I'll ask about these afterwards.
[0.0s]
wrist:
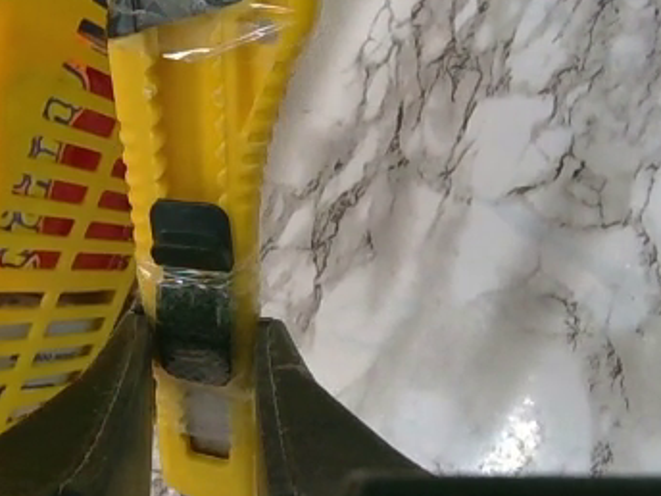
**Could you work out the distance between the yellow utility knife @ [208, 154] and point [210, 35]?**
0.020 m.

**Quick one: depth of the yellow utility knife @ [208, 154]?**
0.117 m.

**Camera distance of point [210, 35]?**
0.105 m.

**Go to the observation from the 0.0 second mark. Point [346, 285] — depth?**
0.322 m.

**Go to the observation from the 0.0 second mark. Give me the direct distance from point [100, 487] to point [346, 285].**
0.238 m.

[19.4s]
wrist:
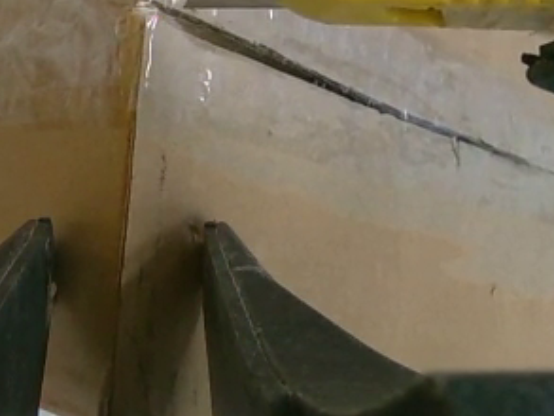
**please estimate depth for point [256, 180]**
0.165 m.

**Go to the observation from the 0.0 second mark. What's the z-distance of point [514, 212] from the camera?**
0.296 m.

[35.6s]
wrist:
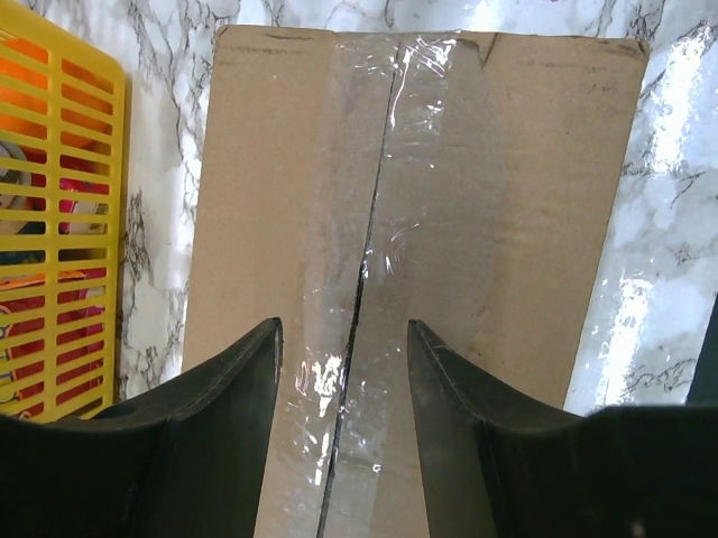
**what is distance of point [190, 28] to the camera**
0.305 m.

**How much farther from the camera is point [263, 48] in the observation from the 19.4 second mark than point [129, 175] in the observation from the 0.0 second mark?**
0.044 m.

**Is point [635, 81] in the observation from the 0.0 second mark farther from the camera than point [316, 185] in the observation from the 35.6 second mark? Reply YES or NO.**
YES.

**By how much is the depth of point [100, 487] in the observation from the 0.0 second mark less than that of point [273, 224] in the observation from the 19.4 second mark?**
0.083 m.

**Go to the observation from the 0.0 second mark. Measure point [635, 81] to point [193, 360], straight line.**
0.212 m.

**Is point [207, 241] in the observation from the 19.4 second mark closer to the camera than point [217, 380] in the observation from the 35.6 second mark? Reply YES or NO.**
NO.

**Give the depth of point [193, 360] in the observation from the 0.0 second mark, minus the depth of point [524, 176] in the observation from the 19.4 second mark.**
-0.136 m.

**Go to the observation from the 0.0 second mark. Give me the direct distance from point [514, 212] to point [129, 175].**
0.201 m.

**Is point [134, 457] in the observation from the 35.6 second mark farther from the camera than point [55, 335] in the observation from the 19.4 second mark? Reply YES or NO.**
NO.

